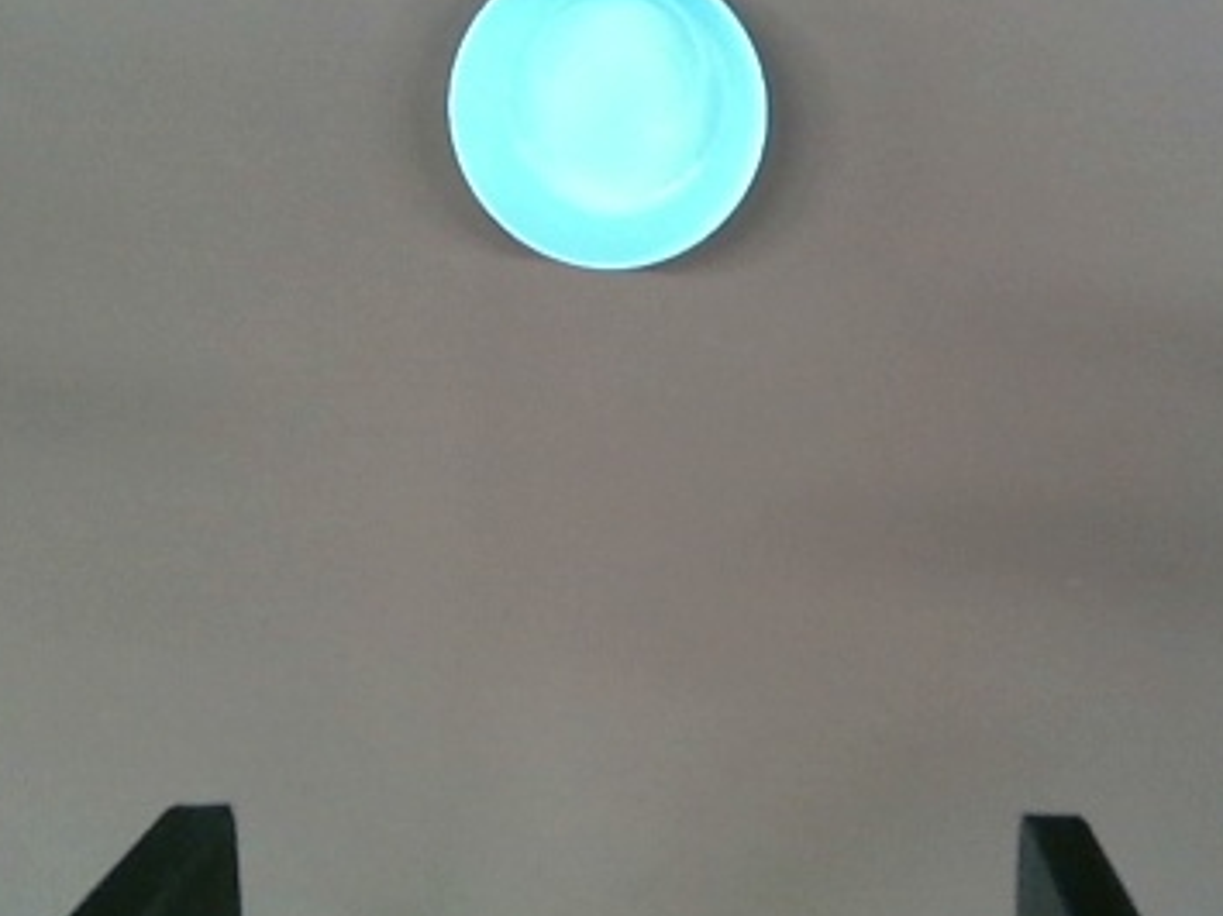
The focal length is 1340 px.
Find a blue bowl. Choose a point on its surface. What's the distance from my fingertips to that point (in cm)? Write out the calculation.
Where the fingertips would meet: at (640, 845), depth ~ 16.4 cm
Blue bowl: at (608, 87), depth ~ 53.9 cm
Ahead = object depth - fingertip depth = 53.9 - 16.4 = 37.5 cm
Right of the fingertips ~ -3.8 cm
Down from the fingertips ~ -17.0 cm
Distance = sqrt(ahead**2 + right**2 + down**2) = sqrt(37.5**2 + (-3.8)**2 + (-17.0)**2) = 41.3 cm
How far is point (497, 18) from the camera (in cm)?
50.6
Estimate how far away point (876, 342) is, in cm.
57.4
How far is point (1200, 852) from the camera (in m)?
0.654
